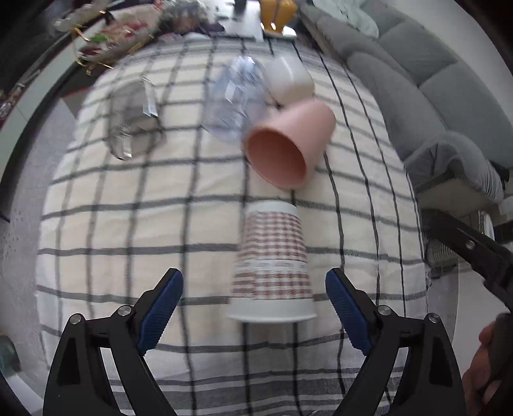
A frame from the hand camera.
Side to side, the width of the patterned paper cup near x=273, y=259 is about 2.2 inches.
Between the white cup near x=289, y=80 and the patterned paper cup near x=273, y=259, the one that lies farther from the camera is the white cup.
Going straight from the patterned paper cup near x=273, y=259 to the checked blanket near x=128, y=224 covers 6.3 inches.
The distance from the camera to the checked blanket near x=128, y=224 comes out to 7.3 inches.
